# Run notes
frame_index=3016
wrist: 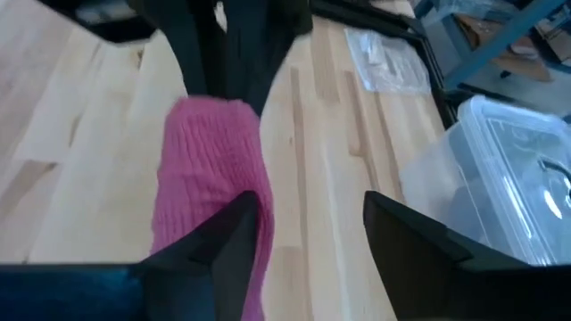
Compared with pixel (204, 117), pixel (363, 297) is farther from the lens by 23 cm.
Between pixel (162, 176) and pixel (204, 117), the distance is 3 cm.
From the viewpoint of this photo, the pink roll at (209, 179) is 10 cm away.
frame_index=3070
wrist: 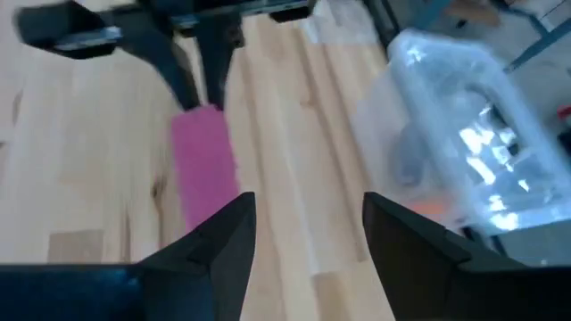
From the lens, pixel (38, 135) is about 32 cm away.
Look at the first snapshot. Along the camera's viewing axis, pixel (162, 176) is 11 cm out.
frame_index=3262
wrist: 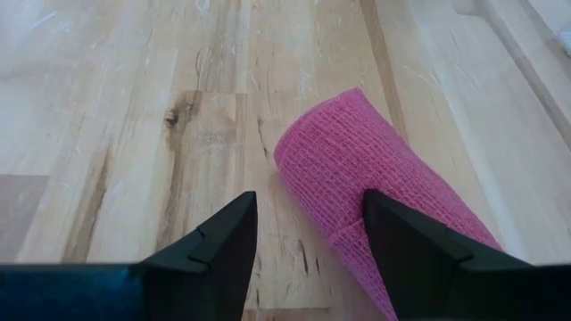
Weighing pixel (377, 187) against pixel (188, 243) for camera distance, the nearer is pixel (188, 243).
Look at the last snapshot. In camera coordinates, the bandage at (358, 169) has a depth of 11 cm.
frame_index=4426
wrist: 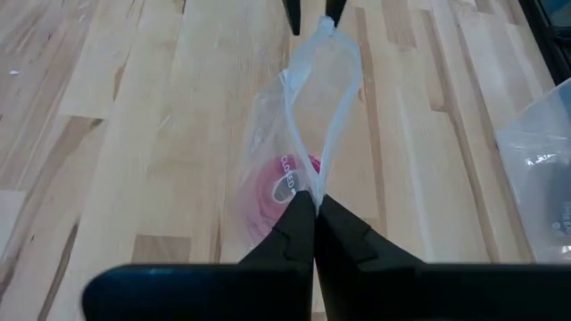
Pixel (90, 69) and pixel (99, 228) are 16 cm apart.
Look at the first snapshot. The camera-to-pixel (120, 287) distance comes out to 3 cm.
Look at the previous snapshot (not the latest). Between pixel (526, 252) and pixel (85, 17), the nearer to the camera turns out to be pixel (526, 252).
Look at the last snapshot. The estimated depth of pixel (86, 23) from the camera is 30 cm.
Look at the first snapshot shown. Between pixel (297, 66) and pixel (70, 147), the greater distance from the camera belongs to pixel (297, 66).
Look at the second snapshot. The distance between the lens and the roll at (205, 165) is 19 cm.
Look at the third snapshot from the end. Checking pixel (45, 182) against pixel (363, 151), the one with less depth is pixel (45, 182).
